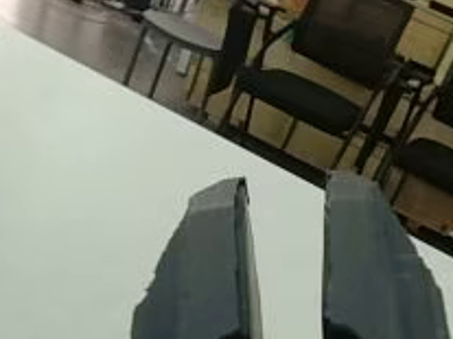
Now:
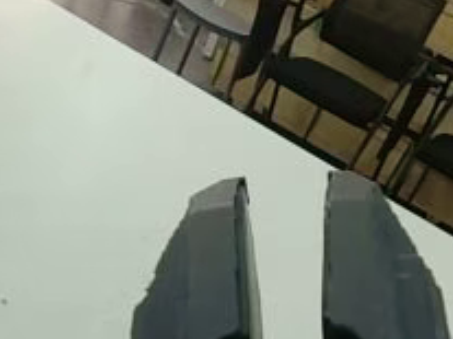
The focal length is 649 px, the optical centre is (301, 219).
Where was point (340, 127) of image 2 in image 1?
[316, 137]
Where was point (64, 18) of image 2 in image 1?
[24, 43]
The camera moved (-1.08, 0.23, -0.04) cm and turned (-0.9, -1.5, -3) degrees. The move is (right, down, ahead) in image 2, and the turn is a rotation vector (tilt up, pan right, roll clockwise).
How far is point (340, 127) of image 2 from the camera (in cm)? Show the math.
Same point in image 1: (316, 137)
Lens distortion: small
Without the rotation = (316, 137) rotated by (0.9, 1.5, 3) degrees = (338, 128)
Shift in x = 338 - 340 = -2 px, too small to triangulate
Estimated depth ≈ 287.6 cm
